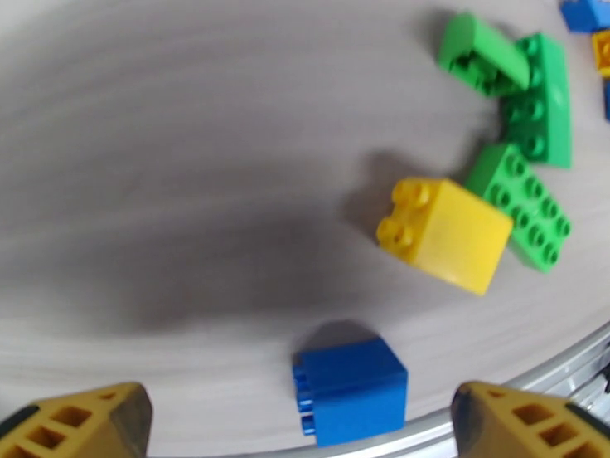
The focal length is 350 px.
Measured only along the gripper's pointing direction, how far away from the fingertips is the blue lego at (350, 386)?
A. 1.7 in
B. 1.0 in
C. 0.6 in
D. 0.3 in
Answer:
B. 1.0 in
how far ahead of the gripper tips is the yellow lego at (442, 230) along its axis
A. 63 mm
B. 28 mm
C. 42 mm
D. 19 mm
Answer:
C. 42 mm
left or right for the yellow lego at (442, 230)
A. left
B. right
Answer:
B. right
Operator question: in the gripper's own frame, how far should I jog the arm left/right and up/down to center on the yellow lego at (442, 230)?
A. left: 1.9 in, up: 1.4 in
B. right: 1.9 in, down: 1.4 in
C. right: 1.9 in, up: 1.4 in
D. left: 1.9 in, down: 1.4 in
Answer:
C. right: 1.9 in, up: 1.4 in
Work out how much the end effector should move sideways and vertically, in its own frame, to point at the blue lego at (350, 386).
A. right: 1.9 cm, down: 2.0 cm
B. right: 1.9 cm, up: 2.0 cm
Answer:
A. right: 1.9 cm, down: 2.0 cm
